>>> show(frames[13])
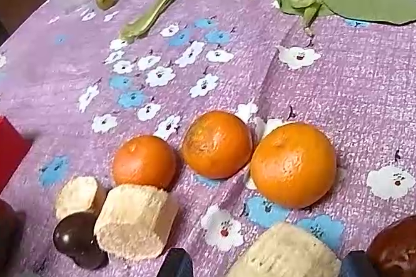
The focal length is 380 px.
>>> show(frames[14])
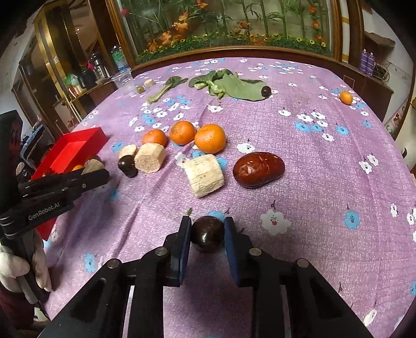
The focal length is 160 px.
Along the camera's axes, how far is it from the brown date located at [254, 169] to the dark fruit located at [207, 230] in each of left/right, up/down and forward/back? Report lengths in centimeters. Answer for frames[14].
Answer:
left by 4.2, down by 4.4, back by 2.6
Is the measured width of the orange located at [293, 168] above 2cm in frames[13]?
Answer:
Yes
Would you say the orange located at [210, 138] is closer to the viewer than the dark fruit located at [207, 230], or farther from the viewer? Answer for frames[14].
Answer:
farther
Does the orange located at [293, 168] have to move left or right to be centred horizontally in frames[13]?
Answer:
left
